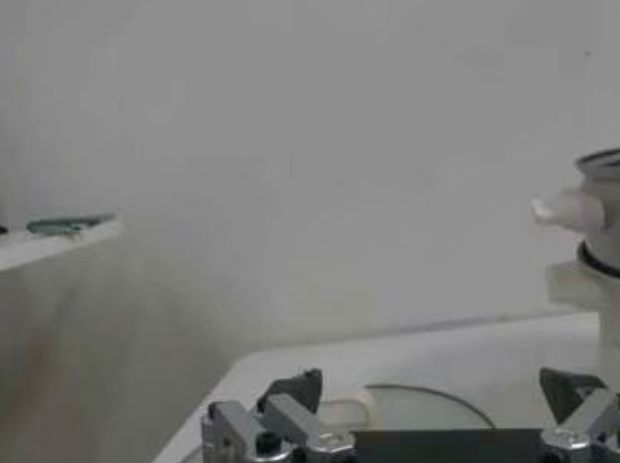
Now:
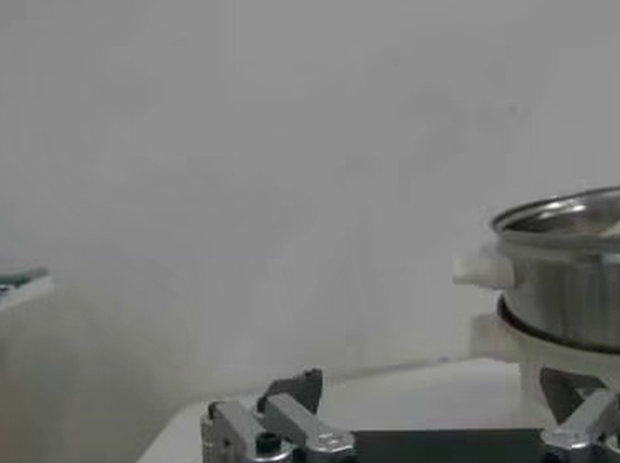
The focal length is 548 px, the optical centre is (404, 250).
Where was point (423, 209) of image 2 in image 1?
[487, 162]
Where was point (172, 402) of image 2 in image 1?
[231, 350]
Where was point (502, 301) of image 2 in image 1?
[583, 247]
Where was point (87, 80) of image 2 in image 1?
[152, 26]
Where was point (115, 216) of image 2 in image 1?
[179, 164]
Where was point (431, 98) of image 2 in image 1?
[500, 43]
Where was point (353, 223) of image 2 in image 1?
[415, 174]
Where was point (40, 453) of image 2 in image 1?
[108, 394]
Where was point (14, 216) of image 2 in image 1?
[83, 163]
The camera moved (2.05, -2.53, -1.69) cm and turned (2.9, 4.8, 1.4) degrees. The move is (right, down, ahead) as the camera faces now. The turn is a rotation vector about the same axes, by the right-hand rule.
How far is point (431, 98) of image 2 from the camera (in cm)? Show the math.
Same point in image 1: (500, 43)
Lens distortion: small
With the camera's turn undone = (500, 43) rotated by (-2.9, -4.8, -1.4) degrees = (447, 74)
Shift in y = 74 - 98 = -24 px
Pixels from centre = 74 - 250 = -176 px
Depth = (focal length * move down - pixels from centre * move ahead) / shift = (548 * (-2.53) - (-176) * (-1.69)) / (-24) = (-1386.44 - 297.44) / (-24) = -1683.88 / (-24) = 70.2 cm
